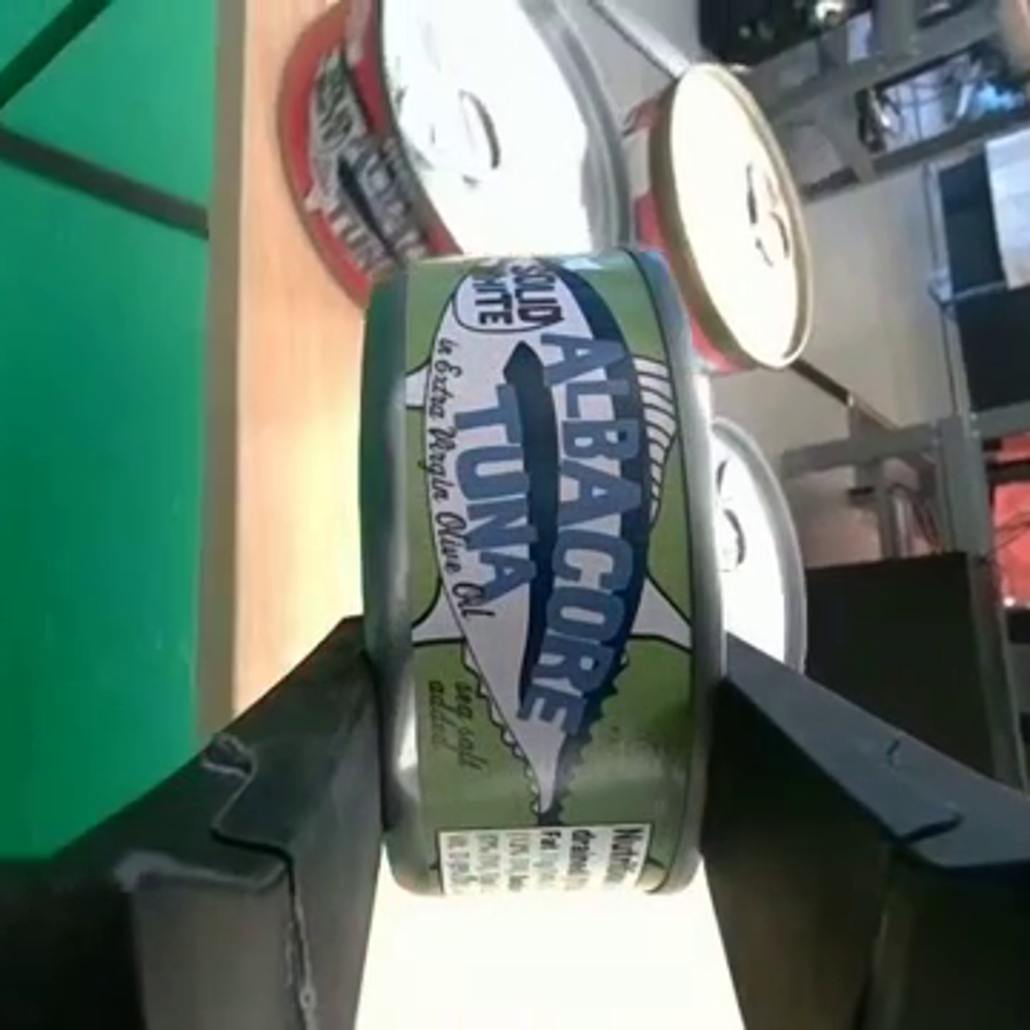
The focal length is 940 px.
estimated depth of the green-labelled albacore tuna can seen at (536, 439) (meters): 0.090
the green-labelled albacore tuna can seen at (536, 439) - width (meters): 0.033
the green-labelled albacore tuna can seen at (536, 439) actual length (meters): 0.067
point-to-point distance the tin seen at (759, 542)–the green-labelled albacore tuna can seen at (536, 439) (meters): 0.191
